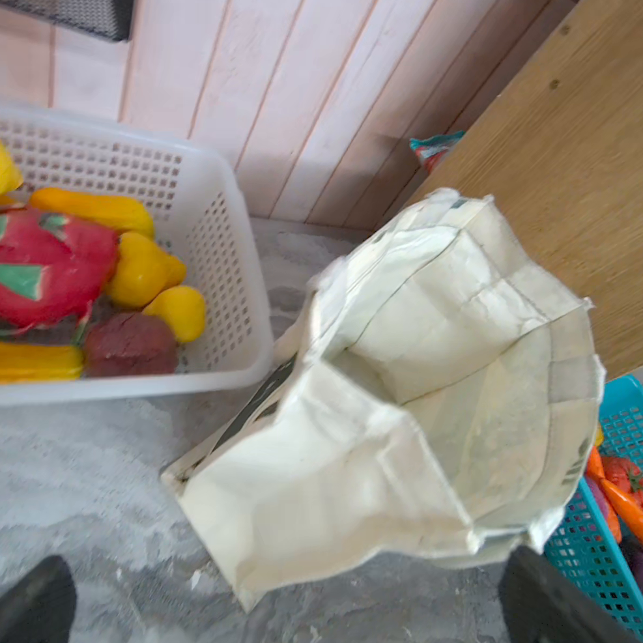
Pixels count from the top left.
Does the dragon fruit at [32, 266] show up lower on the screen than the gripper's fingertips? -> no
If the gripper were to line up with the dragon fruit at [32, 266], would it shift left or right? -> left
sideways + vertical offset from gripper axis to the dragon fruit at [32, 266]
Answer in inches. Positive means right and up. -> [-7.4, -1.0]
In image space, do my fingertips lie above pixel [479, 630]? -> yes
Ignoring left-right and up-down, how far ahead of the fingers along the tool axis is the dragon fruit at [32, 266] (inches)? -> 10.1
